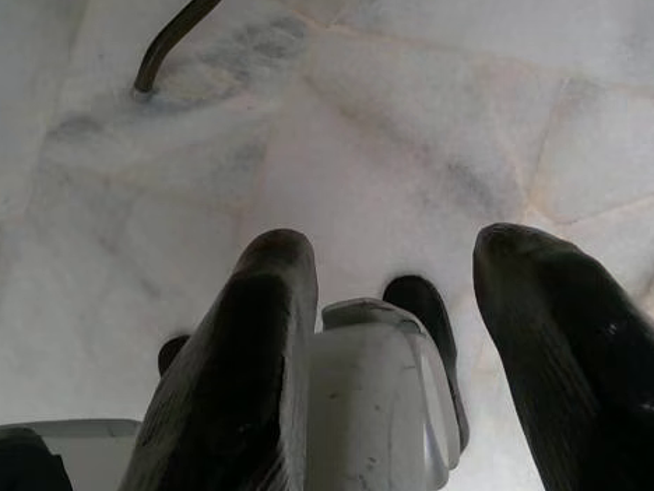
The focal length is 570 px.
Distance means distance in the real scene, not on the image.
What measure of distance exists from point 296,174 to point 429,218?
0.169 m

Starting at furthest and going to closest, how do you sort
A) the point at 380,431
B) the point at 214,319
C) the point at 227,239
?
the point at 227,239
the point at 380,431
the point at 214,319

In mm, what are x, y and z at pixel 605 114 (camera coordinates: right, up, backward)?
(300, 141, -589)

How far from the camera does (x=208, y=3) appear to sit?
58.4 cm

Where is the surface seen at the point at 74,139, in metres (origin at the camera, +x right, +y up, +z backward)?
(-0.351, 0.148, -0.776)

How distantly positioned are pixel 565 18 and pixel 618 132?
14.0 centimetres

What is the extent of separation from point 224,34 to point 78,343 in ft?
1.477

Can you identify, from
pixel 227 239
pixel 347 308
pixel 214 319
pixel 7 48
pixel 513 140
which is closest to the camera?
pixel 214 319

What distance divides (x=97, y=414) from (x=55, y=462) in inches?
15.98

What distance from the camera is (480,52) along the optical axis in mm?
627

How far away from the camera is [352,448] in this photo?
0.149m

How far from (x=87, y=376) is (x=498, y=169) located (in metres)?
0.583

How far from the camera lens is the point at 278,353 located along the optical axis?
6.4cm

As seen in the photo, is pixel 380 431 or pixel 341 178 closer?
pixel 380 431

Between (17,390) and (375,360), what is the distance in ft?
2.490

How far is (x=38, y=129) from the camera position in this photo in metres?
0.799

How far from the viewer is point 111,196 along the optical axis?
752 mm

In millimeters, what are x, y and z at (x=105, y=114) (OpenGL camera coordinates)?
(-303, 180, -761)

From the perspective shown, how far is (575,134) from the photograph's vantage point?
0.596 metres

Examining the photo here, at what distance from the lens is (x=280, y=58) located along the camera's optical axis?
691 millimetres

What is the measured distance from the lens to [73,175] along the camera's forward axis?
772 millimetres

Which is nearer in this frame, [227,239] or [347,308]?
[347,308]
